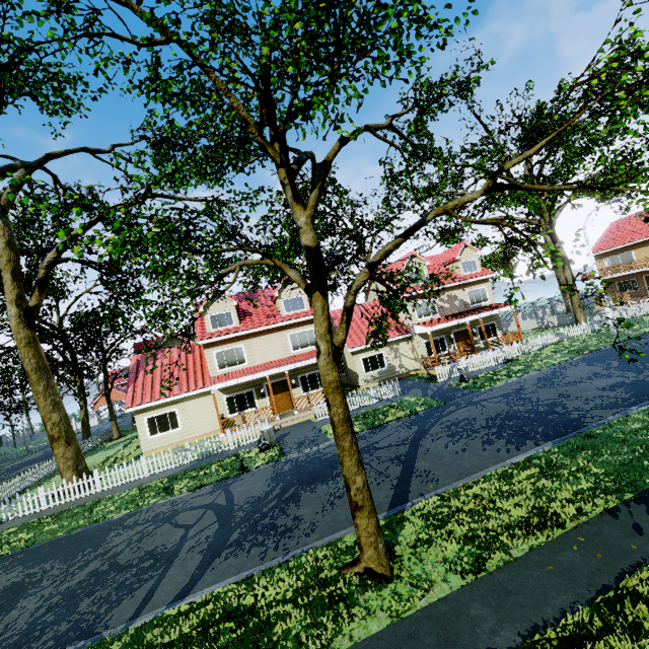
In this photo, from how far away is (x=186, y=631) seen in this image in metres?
6.06

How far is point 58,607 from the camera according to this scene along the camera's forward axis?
25.6ft

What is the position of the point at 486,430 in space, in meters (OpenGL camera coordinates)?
(5.93, -3.88, -11.89)

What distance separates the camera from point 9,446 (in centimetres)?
5259

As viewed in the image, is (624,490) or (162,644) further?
(624,490)

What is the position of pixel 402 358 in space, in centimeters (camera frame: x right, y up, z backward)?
(609, -267, -2547)

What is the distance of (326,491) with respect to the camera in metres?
10.3

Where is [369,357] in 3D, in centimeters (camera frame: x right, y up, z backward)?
(346, -252, -2486)

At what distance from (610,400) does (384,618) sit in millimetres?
11687

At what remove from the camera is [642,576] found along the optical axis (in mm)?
4738

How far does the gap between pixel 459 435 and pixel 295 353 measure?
1281cm

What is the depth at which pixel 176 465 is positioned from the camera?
16.9m

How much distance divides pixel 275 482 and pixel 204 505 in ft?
8.45

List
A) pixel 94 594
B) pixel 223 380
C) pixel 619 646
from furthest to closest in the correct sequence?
1. pixel 223 380
2. pixel 94 594
3. pixel 619 646

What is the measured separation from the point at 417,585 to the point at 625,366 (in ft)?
52.0

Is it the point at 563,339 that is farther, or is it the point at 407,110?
the point at 563,339

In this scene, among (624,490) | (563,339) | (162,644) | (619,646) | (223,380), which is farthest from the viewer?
(563,339)

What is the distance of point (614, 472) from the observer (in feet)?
24.3

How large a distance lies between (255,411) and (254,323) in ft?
19.0

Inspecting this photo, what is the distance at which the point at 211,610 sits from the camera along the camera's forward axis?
6234mm

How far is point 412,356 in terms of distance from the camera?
25.7 meters

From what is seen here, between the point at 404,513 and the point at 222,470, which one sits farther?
the point at 222,470

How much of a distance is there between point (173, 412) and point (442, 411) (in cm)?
1651
